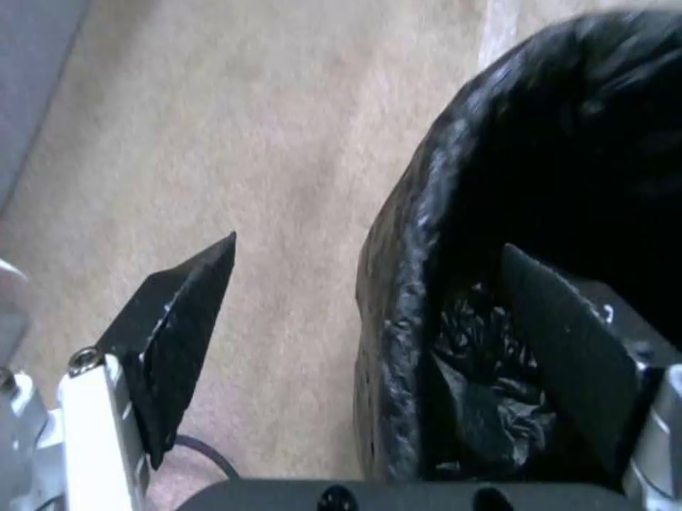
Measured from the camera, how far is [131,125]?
428mm

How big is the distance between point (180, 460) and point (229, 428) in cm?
4.8

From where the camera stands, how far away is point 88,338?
36.4 cm

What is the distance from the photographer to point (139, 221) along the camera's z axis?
1.304 feet

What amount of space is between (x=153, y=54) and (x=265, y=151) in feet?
0.631

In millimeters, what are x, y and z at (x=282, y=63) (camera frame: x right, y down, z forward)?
(-79, -192, 461)

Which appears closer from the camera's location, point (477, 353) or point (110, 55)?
point (477, 353)

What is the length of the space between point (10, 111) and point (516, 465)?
0.619 meters

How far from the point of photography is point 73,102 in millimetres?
434

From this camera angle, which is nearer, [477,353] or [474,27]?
[477,353]

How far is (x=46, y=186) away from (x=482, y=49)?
0.576 metres

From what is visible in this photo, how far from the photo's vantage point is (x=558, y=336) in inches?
3.51

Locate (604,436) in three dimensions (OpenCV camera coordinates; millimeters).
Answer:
(57, 30, 74)

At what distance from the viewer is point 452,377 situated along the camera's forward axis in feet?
1.171

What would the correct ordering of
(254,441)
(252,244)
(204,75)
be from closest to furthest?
(254,441), (252,244), (204,75)

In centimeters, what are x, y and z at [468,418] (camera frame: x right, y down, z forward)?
(12.8, 12.4, 34.6)

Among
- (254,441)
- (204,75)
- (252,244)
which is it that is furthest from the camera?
(204,75)

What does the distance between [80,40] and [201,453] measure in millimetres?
440

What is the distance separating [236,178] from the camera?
41.5 centimetres

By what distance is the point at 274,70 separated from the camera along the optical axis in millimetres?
458

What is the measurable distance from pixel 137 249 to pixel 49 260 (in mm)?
97

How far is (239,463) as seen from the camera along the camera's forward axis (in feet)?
1.108

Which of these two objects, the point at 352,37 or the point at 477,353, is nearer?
the point at 477,353
